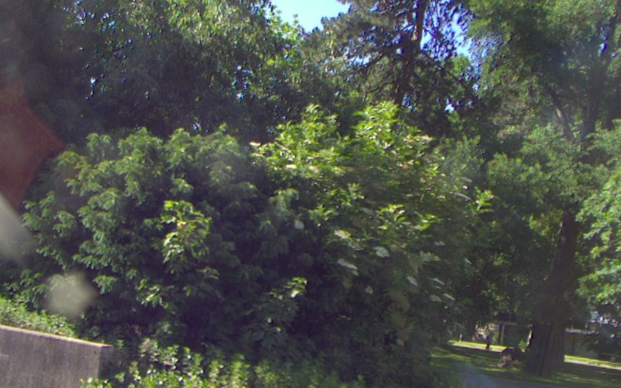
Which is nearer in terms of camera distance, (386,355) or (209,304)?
(209,304)

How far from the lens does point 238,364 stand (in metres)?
7.33

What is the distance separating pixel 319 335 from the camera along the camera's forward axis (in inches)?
368

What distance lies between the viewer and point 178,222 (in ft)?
25.6

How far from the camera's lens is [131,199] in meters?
8.68

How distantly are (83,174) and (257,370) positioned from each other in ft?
10.5

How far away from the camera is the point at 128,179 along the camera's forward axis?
28.2 ft

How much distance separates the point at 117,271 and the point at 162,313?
70 cm

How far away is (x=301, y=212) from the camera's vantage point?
361 inches

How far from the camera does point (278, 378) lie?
7.51 metres

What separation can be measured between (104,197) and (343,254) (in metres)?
2.83

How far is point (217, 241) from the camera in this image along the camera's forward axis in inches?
325

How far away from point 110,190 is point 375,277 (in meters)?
3.44

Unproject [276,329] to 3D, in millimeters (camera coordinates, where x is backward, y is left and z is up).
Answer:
(-8656, 385, -1514)

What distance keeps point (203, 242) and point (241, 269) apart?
0.54m

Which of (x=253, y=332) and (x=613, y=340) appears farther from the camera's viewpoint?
(x=613, y=340)

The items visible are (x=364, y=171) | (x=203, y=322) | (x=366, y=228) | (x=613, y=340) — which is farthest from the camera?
(x=613, y=340)

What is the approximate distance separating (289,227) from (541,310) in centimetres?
2585

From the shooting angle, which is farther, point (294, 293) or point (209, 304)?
point (209, 304)

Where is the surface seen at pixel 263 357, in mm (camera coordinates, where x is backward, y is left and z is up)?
(-8009, 496, -1704)

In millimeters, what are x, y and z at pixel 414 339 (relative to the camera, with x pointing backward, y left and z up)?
(-10151, -1351, -1867)

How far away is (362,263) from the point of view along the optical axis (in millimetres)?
9520

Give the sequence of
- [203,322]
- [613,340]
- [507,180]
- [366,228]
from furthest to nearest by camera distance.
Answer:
[613,340] > [507,180] > [366,228] > [203,322]
